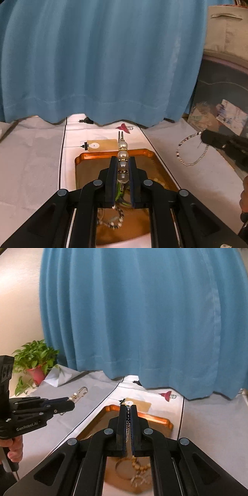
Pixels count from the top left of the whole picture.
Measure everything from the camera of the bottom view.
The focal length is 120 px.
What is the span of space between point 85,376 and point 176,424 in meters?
0.587

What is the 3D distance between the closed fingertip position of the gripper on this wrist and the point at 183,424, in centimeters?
29.5

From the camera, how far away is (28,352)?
21.65 inches

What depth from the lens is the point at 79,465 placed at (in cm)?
5.3

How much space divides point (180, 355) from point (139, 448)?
397 mm

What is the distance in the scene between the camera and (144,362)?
1.514 ft

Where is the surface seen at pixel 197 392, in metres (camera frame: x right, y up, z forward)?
(0.274, -0.075, 0.372)

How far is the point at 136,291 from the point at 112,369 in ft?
1.242

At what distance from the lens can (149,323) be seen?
0.389 m

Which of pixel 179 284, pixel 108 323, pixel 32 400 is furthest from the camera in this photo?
pixel 108 323

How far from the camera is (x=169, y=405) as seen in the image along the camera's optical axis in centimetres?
41.2

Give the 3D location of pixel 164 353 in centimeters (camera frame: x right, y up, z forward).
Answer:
(15.2, 7.2, 42.3)

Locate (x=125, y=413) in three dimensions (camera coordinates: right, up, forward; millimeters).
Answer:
(1, -37, 102)

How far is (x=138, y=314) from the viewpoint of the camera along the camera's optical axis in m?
0.413

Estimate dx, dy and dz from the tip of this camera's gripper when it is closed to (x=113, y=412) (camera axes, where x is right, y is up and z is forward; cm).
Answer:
(-4.2, -10.6, 28.8)

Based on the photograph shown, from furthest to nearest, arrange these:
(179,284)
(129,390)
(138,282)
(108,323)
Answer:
(129,390)
(108,323)
(138,282)
(179,284)

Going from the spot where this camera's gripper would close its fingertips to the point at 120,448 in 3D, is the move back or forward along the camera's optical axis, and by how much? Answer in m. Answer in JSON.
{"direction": "back", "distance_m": 0.065}

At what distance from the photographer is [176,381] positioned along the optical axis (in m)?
0.436

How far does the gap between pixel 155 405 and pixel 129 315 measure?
1.289ft

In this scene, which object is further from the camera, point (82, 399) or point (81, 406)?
point (82, 399)

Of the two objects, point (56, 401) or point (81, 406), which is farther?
point (81, 406)

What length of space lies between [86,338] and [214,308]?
614 millimetres

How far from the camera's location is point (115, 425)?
8.7cm

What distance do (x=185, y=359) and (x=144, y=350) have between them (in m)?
0.158

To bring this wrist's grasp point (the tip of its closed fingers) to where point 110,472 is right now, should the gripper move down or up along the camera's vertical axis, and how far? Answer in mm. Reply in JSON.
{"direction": "down", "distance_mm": 196}

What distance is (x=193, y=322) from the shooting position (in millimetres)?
304
